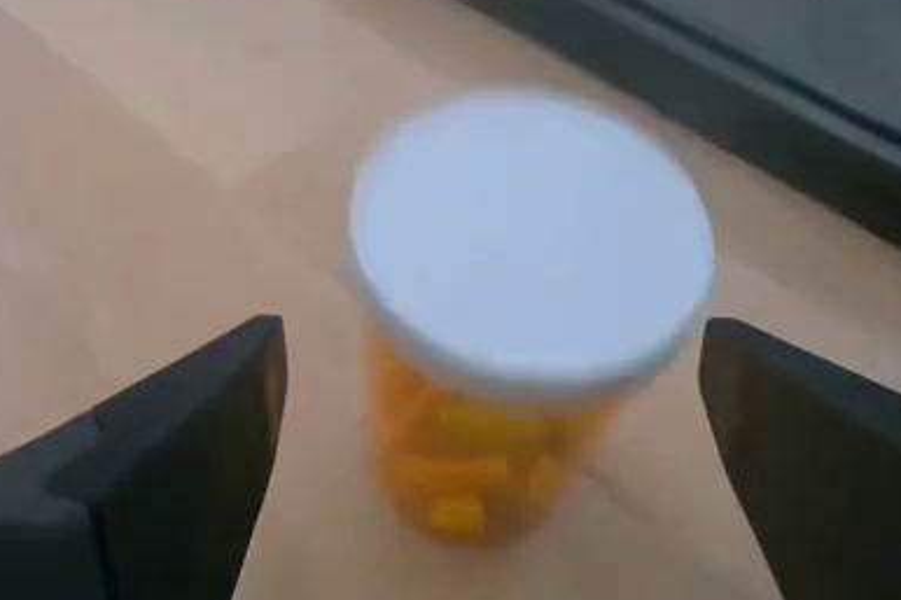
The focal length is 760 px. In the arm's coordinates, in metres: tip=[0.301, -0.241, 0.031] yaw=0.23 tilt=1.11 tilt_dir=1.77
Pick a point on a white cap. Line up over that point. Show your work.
White cap: pixel (533, 232)
Going straight down, the gripper lands at: (502, 360)
Gap right in the picture ≈ 0.000 m
Gap up in the picture ≈ -0.001 m
Picture right, in the arm's axes = (cos(yaw), sin(yaw)) = (cos(0.23), sin(0.23)) = (0.974, 0.228)
Picture up, in the arm's axes = (-sin(yaw), cos(yaw)) = (-0.228, 0.974)
Move = gap right · picture right + gap up · picture up = 0.000 · (0.974, 0.228) + (-0.001) · (-0.228, 0.974) = (0.000, -0.001) m
Target = tip + move = (0.301, -0.241) + (0.000, -0.001) = (0.301, -0.242) m
Length of the move = √(0.000² + (-0.001)²) = 0.001 m
Lined up before moving (within 0.02 m)? 0.001 < 0.02, so yes
